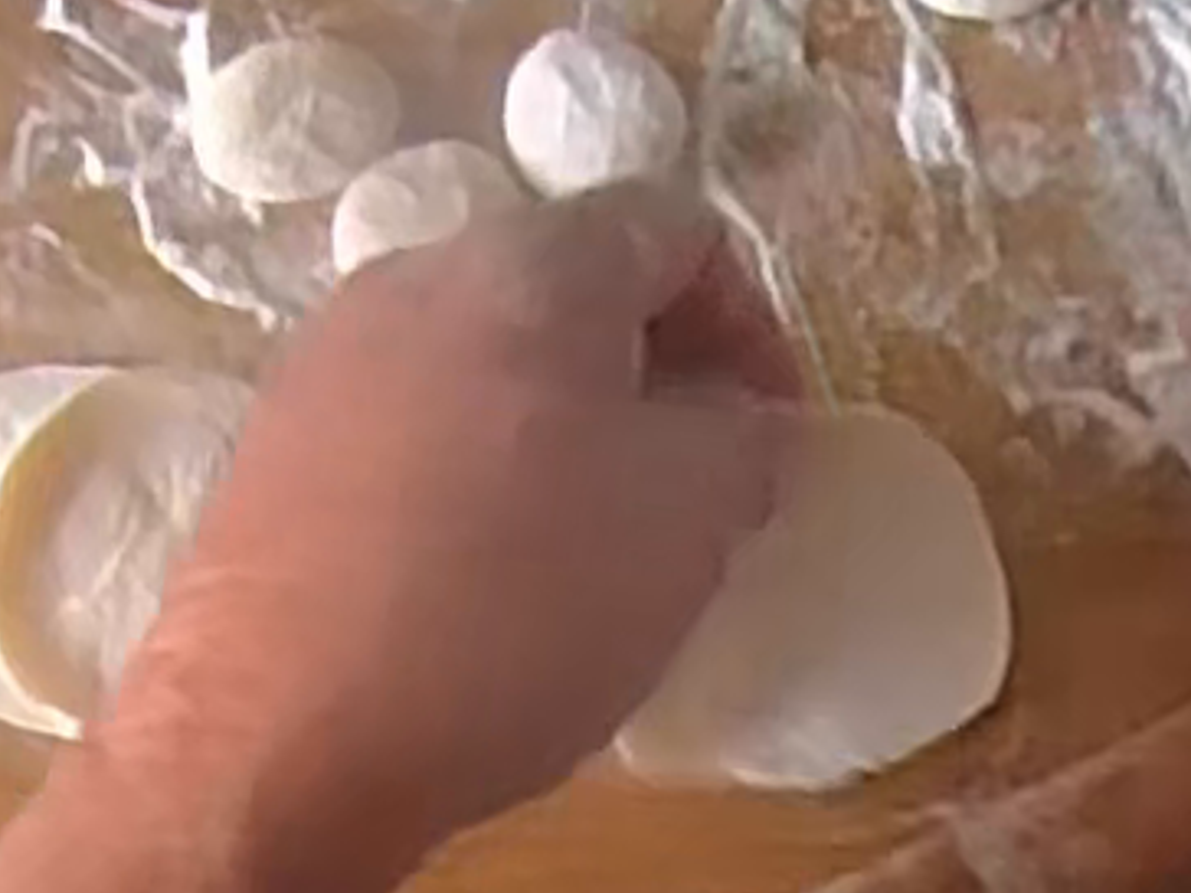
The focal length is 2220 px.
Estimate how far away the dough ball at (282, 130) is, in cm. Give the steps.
Edge pixels: (188, 119), (401, 119)
Physical span ≈ 3.9 cm
Apparent span = 401 - 188 = 213 px
Distance = focal length · physical span / apparent span = 2220 · 3.9 / 213 = 40.6 cm
